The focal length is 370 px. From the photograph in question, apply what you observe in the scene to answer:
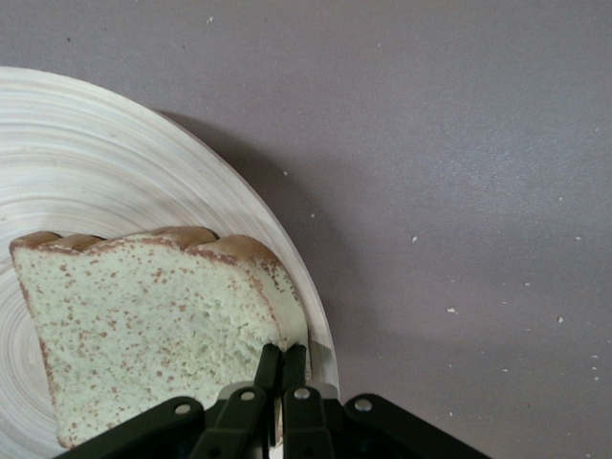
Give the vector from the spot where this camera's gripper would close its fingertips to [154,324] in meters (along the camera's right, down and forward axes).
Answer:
(-0.059, -0.017, 0.004)

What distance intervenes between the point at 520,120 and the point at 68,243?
8.76 inches

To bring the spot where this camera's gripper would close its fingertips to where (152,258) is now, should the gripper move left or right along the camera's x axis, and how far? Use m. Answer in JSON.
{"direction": "left", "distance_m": 0.055}

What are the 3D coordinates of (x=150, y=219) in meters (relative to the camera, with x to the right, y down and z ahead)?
(-0.074, -0.005, 0.173)

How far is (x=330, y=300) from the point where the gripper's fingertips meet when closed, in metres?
0.049

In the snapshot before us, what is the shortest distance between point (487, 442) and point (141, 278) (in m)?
0.207

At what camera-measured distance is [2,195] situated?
0.177 metres

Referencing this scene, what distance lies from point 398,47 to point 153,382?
0.199 m

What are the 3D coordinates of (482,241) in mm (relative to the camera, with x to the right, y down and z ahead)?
(90, 5, 190)

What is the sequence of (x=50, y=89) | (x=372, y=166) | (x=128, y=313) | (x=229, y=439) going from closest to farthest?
(x=229, y=439)
(x=50, y=89)
(x=128, y=313)
(x=372, y=166)

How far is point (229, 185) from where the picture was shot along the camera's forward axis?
0.153 meters

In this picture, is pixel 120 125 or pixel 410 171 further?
pixel 410 171

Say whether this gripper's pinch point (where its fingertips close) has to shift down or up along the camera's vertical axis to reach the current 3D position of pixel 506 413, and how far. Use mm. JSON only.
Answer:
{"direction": "down", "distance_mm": 42}

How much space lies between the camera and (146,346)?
17.1cm

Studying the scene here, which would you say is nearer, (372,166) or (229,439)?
(229,439)

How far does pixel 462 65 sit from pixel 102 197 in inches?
7.18

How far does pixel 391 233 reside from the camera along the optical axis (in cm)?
19.3

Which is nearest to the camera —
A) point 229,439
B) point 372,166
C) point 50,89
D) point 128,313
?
point 229,439

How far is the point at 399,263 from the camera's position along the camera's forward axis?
7.69 inches

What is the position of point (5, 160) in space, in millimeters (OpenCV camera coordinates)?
(-139, -33, 168)

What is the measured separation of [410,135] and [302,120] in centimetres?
5.5

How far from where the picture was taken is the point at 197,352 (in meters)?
0.168

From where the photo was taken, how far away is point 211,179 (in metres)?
0.154

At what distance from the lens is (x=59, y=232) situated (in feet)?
0.600

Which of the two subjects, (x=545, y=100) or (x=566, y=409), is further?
(x=566, y=409)

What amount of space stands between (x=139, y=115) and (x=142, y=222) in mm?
52

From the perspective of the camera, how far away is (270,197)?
194 mm
